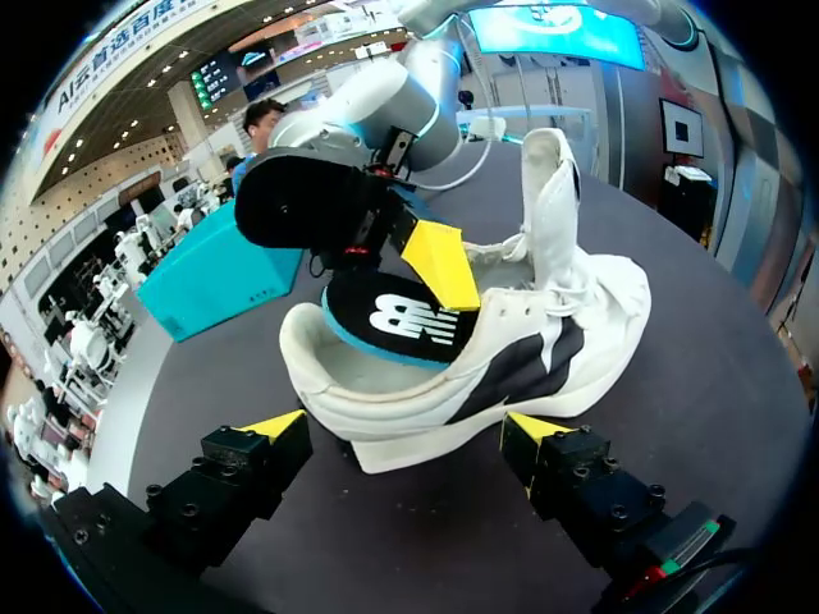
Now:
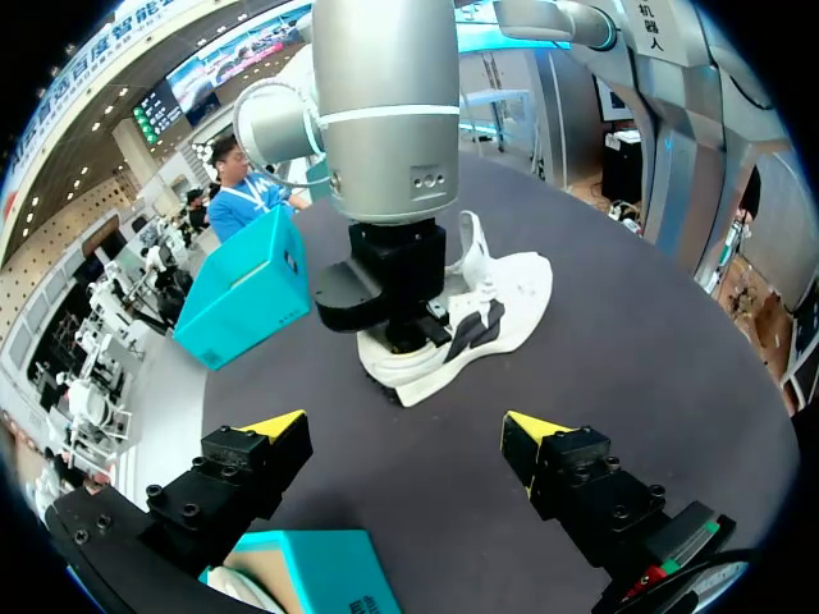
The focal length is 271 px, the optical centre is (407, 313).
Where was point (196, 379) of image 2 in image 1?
[164, 348]
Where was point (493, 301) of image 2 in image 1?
[568, 320]
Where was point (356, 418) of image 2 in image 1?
hidden
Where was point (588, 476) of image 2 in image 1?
on the gripper
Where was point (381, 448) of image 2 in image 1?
[316, 525]
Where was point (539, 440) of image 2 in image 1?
on the gripper
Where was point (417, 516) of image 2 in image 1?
out of view
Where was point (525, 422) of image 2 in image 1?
on the gripper
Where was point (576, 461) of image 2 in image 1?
on the gripper
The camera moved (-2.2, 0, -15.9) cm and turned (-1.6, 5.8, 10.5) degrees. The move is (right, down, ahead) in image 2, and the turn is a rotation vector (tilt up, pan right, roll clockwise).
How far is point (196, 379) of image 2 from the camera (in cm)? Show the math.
Same point in image 1: (164, 348)
Lens distortion: too large to triangulate
Depth by eye ≈ 54.0 cm
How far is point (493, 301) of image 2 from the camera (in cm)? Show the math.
Same point in image 1: (568, 320)
Lens distortion: too large to triangulate
Depth by eye ≈ 30.7 cm
